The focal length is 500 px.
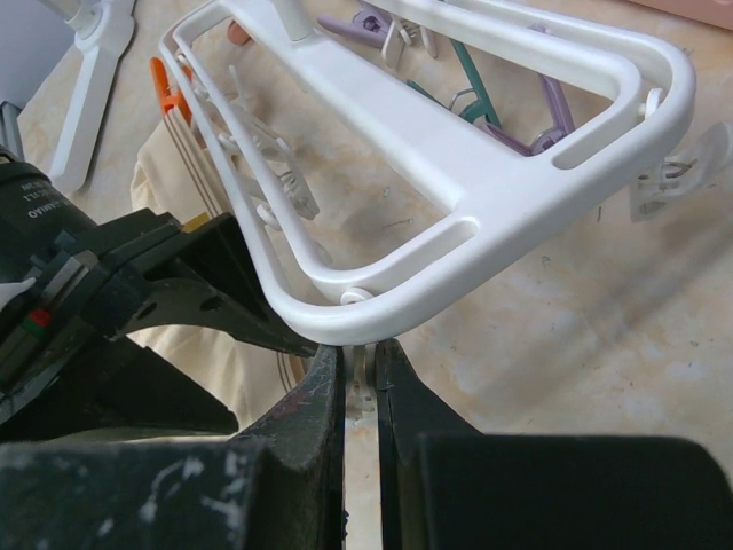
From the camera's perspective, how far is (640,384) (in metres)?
0.192

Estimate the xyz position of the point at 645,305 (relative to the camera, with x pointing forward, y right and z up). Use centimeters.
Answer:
(19.9, 11.5, -1.2)

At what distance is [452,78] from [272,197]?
16.2cm

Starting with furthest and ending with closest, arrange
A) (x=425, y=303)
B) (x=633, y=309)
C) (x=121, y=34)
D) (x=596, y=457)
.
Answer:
(x=121, y=34) > (x=633, y=309) > (x=425, y=303) > (x=596, y=457)

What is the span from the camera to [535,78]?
0.254m

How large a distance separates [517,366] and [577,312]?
36mm

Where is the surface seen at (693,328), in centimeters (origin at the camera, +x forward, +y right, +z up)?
(18.8, 12.8, -2.1)

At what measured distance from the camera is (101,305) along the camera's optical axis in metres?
0.151

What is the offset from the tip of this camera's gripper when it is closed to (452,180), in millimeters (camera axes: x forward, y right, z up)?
(-7, 24, 49)

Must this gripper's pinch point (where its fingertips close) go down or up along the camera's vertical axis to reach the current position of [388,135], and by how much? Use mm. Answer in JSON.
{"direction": "up", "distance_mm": 69}

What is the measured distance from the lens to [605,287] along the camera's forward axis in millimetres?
209

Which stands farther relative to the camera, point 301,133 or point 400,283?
point 301,133

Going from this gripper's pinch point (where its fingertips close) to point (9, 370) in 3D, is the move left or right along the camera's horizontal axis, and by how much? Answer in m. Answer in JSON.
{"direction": "left", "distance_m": 0.112}

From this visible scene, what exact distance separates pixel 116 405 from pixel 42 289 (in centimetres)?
8.2

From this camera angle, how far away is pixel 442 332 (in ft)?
0.797

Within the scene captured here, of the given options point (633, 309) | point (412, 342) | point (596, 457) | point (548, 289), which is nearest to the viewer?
point (596, 457)

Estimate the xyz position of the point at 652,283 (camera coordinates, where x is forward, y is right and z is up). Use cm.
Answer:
(20.0, 11.8, -0.4)

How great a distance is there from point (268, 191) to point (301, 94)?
0.648 feet

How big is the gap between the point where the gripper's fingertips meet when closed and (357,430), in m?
0.118

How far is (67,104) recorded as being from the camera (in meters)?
0.544

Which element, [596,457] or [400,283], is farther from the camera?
[400,283]

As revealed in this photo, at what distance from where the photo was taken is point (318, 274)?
0.139 meters

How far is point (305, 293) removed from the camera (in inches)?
5.81

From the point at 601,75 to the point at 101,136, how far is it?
1.563 ft

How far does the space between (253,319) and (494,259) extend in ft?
0.380

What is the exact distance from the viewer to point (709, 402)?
17.8 centimetres
